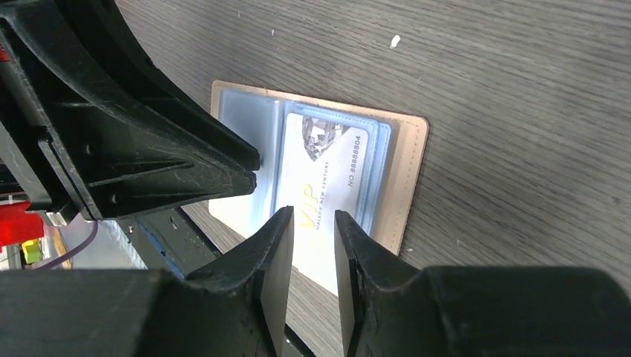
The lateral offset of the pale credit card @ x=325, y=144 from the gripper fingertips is 7 millimeters to the right.
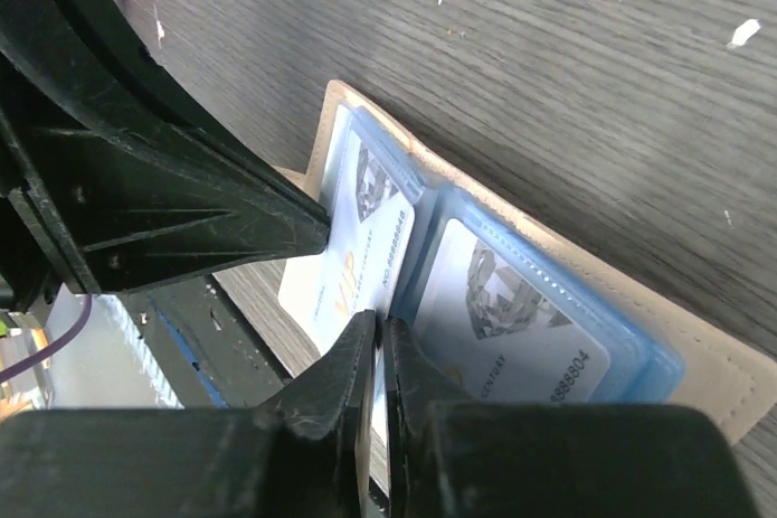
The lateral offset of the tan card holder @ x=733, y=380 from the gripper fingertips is 78 millimeters to the right.
